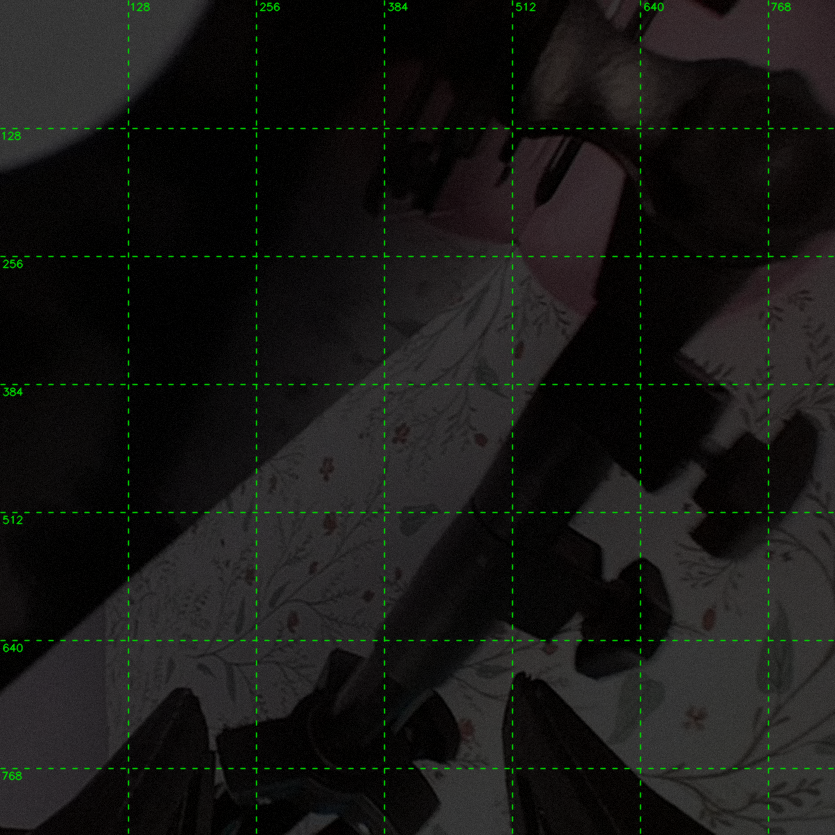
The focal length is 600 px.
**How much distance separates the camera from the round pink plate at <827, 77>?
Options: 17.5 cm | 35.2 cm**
17.5 cm

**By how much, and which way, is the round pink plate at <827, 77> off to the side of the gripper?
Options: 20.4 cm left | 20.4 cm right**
20.4 cm right

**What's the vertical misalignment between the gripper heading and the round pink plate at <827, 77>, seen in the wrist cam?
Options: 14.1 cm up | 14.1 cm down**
14.1 cm up

